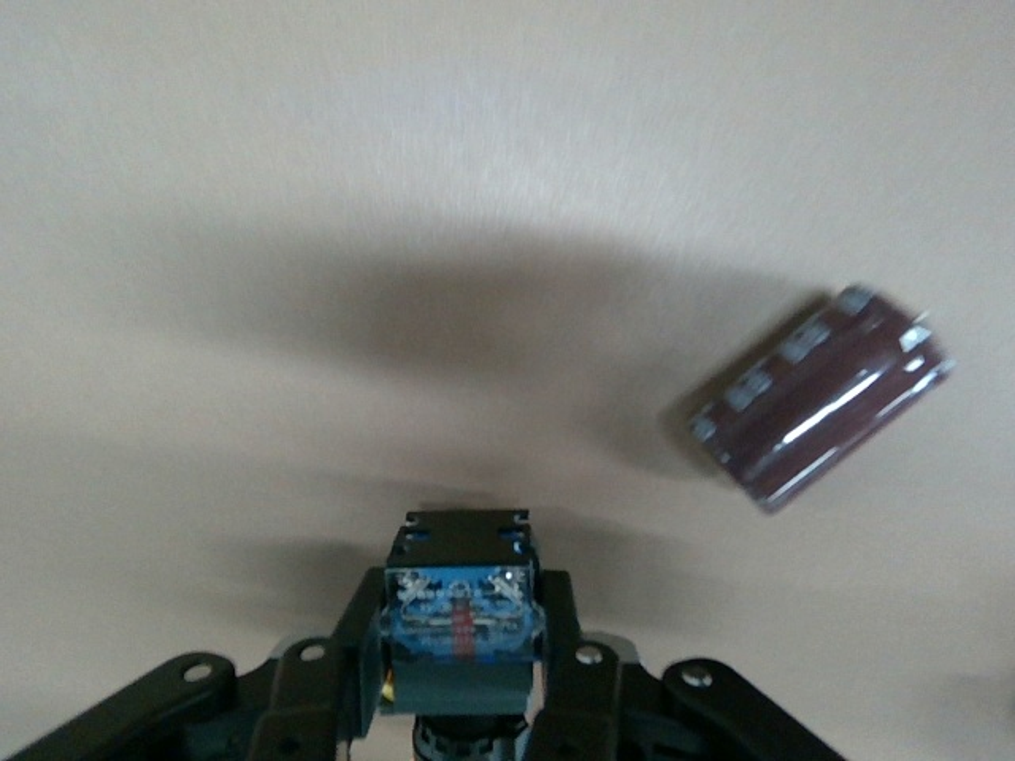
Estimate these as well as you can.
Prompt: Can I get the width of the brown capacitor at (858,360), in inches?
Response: 1.1 inches

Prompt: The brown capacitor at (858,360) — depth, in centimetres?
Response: 13.3 centimetres

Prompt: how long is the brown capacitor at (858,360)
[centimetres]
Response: 5.1 centimetres

